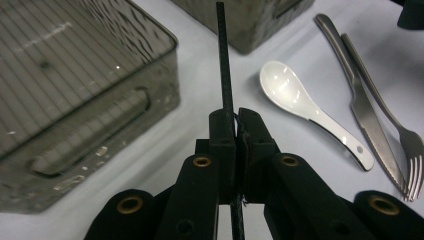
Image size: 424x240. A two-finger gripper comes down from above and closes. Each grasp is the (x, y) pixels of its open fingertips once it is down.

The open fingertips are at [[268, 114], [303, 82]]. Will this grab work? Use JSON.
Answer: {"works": true}

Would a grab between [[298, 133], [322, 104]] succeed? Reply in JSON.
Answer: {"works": true}

